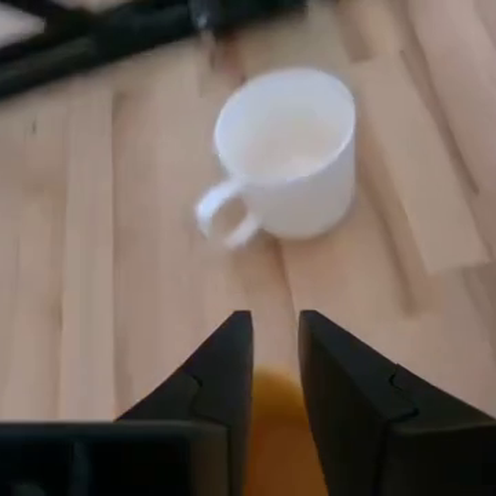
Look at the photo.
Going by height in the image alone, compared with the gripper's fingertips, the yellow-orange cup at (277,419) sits lower.
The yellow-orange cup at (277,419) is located 20cm from the end effector's fingertips.
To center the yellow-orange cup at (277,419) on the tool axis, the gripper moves 1cm to the right and 15cm down.
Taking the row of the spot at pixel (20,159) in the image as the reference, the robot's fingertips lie below it.
